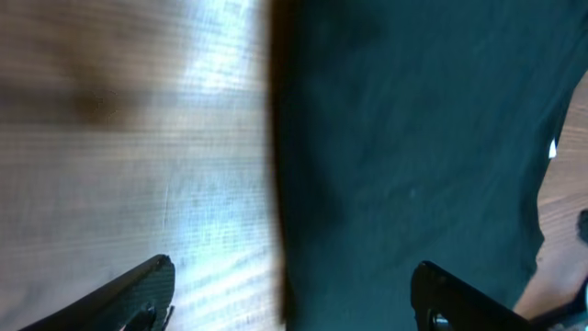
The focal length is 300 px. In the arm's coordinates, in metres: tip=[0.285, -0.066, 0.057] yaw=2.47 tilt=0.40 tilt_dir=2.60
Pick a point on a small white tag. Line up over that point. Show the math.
Small white tag: pixel (552, 146)
Spot straight below the gripper: (241, 182)
Error right in the image ≈ 0.275 m
Error up in the image ≈ -0.016 m (measured parallel to the ground, though from here the point appears above the landing spot)
Image right, in the arm's axes = (cos(yaw), sin(yaw)) = (cos(2.47), sin(2.47)) = (-0.783, 0.622)
Image up, in the arm's axes = (-sin(yaw), cos(yaw)) = (-0.622, -0.783)
Move = error right · image right + error up · image up = 0.275 · (-0.783, 0.622) + (-0.016) · (-0.622, -0.783) = (-0.205, 0.184) m
Goal = tip + move = (0.285, -0.066) + (-0.205, 0.184) = (0.080, 0.118) m
Distance to move = √((-0.205)² + 0.184²) = 0.275 m
Lined up to begin with (within 0.02 m)? 0.275 ≥ 0.02, so no
